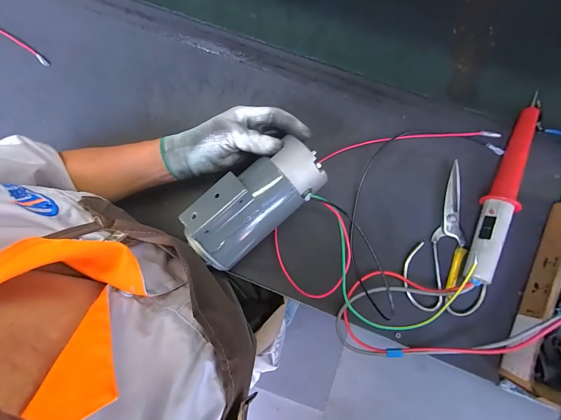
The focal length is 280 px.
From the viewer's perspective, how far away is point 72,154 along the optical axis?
1.154ft

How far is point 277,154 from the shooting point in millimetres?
340

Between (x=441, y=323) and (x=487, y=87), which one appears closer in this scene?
(x=441, y=323)

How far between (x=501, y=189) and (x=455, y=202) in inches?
2.14

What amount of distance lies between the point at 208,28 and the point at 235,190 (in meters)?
0.31

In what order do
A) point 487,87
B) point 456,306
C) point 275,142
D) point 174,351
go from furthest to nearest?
point 487,87
point 456,306
point 275,142
point 174,351

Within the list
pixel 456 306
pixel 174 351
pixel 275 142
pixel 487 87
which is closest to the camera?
pixel 174 351

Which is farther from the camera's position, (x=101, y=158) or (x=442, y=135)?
(x=442, y=135)

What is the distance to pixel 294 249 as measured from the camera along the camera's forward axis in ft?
1.30

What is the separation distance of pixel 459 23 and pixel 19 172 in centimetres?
61.5

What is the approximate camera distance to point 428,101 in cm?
42.5

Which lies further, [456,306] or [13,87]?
[13,87]

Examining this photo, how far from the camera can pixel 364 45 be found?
1.470ft

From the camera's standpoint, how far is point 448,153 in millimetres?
408

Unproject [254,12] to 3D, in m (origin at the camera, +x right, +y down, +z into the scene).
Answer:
(-0.042, -0.322, 0.462)

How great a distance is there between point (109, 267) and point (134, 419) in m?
0.10

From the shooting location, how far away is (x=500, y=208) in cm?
36.1

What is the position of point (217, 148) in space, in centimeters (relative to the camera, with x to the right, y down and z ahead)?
(-7.4, -7.2, 33.1)

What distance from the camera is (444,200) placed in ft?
1.31

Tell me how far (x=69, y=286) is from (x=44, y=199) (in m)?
0.08

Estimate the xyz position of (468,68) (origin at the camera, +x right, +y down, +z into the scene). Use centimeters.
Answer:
(29.1, -22.0, 44.0)

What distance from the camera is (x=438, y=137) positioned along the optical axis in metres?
0.41

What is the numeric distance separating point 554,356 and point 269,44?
0.57 metres
